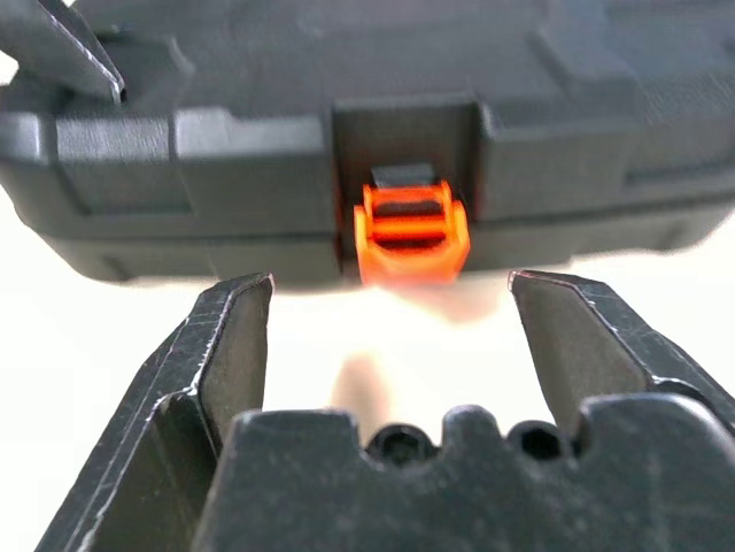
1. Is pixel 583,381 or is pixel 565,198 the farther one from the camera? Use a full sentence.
Of pixel 583,381 and pixel 565,198, the one sitting further away is pixel 565,198.
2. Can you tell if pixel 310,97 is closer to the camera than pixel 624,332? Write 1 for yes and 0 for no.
0
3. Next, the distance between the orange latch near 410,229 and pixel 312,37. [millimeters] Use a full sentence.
The real-world distance between the orange latch near 410,229 and pixel 312,37 is approximately 73 mm.
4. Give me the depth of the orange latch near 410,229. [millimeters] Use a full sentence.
Relative to the camera, the orange latch near 410,229 sits at a depth of 123 mm.
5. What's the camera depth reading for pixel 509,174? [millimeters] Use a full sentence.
The camera is separated from pixel 509,174 by 122 mm.
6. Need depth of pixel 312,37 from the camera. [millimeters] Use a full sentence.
Along the camera's viewing axis, pixel 312,37 is 145 mm out.
